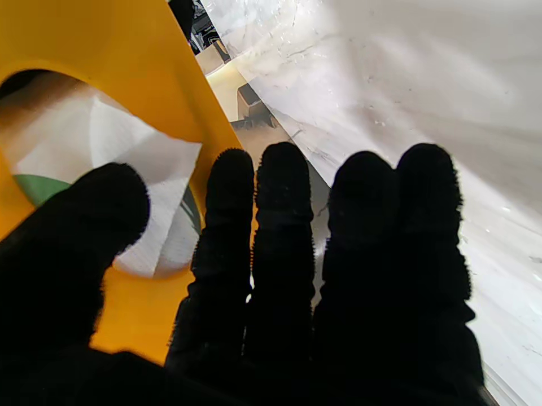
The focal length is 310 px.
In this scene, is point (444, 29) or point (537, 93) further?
point (444, 29)

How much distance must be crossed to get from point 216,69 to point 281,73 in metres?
0.577

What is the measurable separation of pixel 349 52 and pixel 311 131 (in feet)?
0.796

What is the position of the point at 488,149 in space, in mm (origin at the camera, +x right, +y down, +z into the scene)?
(96, -24, 136)

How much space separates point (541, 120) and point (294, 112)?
391mm

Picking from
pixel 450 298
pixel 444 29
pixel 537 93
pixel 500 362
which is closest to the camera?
pixel 450 298

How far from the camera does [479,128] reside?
0.134 m

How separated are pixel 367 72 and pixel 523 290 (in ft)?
0.517

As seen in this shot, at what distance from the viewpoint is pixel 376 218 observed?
7.3cm

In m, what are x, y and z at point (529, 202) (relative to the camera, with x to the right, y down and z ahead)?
(0.110, 0.000, 0.131)

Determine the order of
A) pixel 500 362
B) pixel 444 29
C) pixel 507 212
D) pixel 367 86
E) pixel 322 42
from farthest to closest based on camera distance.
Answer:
pixel 500 362, pixel 322 42, pixel 367 86, pixel 507 212, pixel 444 29

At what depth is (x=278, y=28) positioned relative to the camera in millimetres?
313

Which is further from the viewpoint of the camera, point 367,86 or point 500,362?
point 500,362

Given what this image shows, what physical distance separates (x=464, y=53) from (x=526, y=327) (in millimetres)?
180

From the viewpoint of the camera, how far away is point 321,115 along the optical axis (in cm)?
35.0

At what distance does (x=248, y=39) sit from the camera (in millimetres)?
479

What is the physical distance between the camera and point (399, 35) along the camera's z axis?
0.148m

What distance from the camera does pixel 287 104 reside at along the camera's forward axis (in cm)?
49.1

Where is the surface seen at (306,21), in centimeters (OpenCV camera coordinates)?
(2.7, -13.9, 23.7)

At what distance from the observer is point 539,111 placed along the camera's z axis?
10.3 centimetres

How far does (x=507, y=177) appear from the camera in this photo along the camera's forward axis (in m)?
0.134

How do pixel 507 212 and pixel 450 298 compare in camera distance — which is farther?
pixel 507 212

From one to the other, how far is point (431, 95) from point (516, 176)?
0.053m
